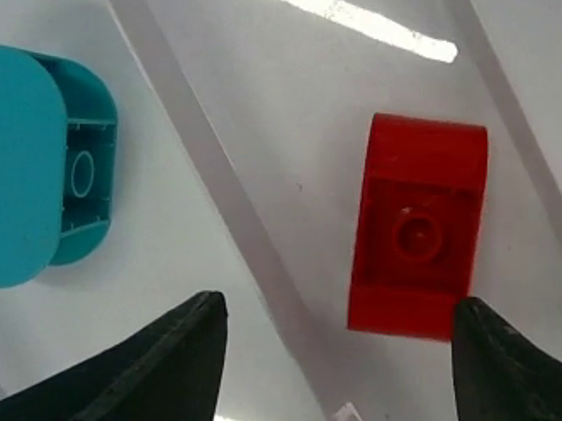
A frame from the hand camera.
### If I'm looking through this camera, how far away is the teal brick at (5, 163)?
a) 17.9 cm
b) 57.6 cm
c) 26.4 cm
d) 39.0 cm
a

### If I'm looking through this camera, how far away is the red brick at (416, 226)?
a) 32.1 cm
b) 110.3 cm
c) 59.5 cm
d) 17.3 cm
d

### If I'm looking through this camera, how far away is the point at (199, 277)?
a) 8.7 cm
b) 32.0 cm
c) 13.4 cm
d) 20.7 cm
d

